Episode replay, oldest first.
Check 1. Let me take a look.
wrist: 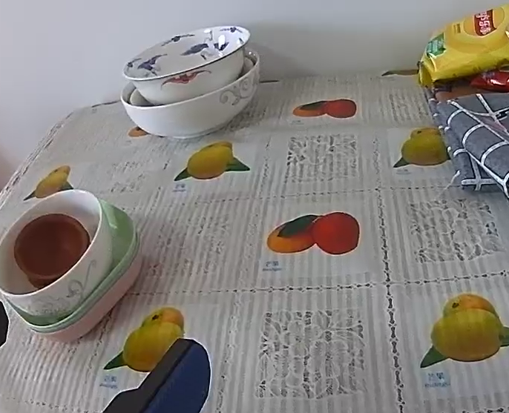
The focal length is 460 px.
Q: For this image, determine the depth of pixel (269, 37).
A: Around 67.5 cm
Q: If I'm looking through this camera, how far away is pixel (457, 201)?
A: Around 39.9 cm
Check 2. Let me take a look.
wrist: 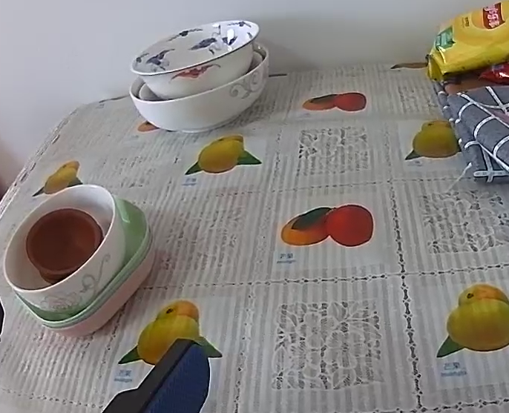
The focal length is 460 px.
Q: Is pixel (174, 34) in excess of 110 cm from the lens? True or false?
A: False
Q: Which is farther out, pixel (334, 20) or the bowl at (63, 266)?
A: Pixel (334, 20)
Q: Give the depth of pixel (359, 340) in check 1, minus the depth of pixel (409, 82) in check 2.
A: -28.1 cm
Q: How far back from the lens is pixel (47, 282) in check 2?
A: Around 37.2 cm
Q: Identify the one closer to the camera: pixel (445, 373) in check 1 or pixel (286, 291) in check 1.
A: Pixel (445, 373) in check 1
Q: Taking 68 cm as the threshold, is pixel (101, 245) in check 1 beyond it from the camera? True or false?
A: False
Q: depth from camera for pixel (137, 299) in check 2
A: Around 39.9 cm
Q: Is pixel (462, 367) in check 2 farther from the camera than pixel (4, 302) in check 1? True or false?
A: False
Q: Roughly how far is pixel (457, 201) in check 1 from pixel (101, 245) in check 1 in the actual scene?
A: Around 32.2 cm
